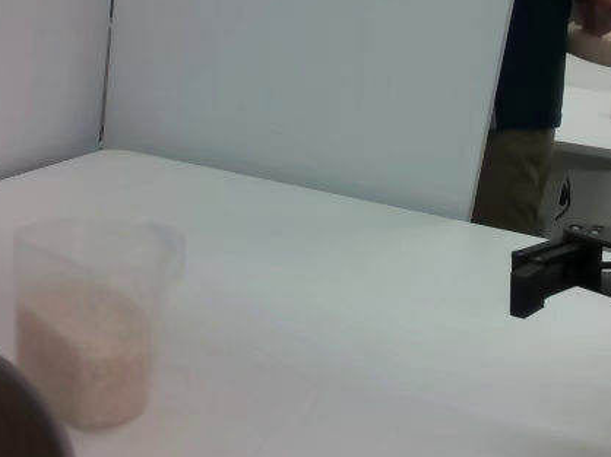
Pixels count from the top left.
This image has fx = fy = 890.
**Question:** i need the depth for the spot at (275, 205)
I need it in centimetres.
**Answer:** 77.3 cm.

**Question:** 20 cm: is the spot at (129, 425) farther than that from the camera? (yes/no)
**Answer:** Yes.

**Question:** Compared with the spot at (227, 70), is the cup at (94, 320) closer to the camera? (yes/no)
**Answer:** Yes.

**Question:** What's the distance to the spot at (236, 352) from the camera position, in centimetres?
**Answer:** 48.8 cm.

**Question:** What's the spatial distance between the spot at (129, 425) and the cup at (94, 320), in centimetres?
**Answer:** 6.1 cm.

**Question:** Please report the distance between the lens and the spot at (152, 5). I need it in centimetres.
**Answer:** 86.5 cm.

